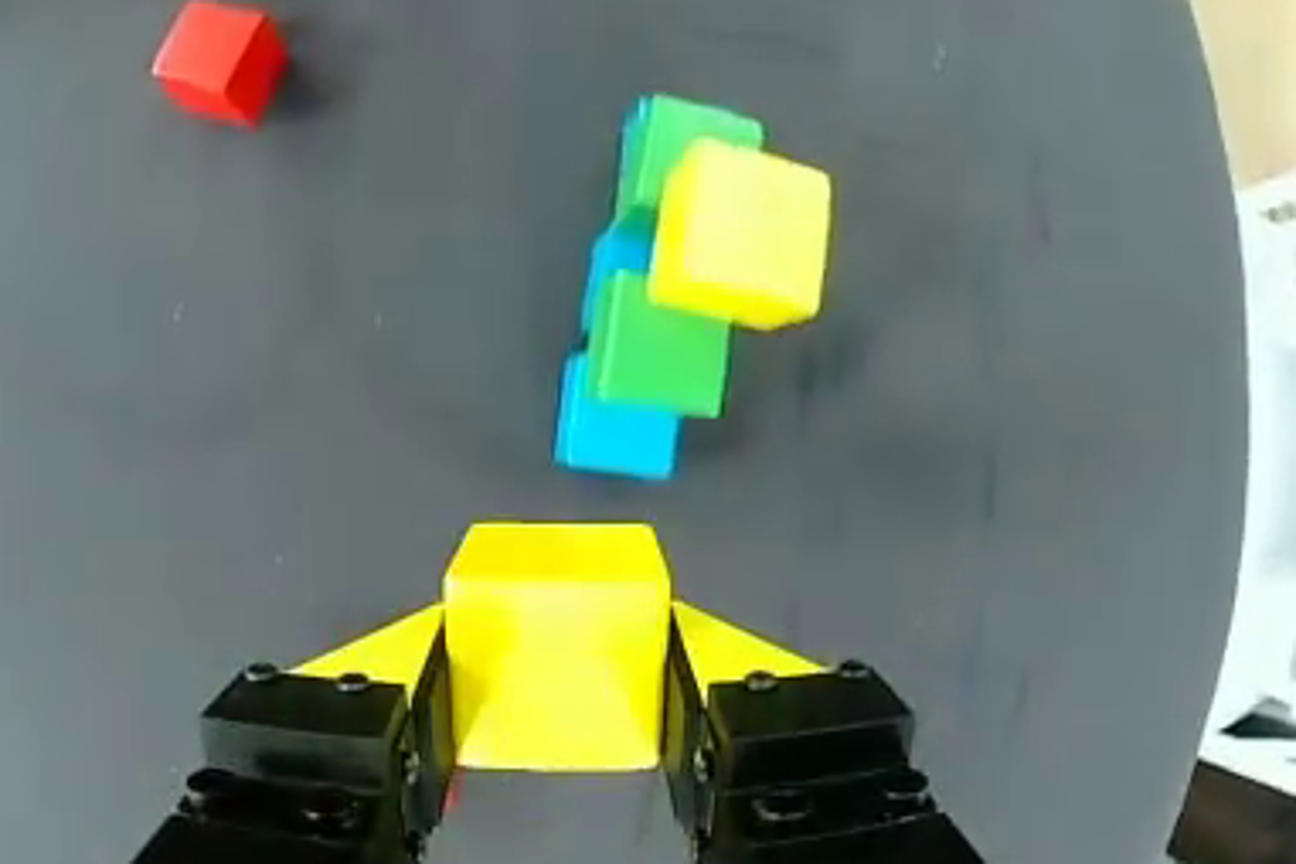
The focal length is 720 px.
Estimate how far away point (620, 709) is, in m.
0.096
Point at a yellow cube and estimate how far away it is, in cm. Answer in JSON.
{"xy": [746, 216], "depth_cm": 13.7}
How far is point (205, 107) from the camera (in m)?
0.203
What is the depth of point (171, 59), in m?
0.184
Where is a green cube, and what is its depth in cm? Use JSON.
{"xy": [654, 358], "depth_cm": 16.5}
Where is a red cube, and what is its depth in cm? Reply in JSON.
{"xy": [226, 56], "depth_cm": 18.6}
